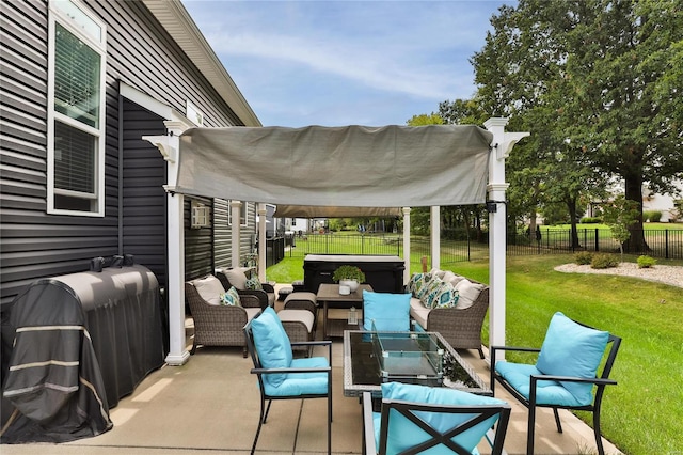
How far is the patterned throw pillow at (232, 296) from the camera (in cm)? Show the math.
Edge pixels: (220, 297), (239, 297)
Actual span ≈ 28.6 cm
Span in the image = 239 - 220 = 19 px
Focal length ≈ 350 px
Distance = focal length · actual span / span in the image = 350 · 28.6 / 19 = 526.8 cm
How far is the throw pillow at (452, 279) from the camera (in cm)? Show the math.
Edge pixels: (444, 271), (463, 279)
Actual span ≈ 33.5 cm
Span in the image = √((463 - 444)² + (279 - 271)²) = 21 px
Distance = focal length · actual span / span in the image = 350 · 33.5 / 21 = 558.3 cm
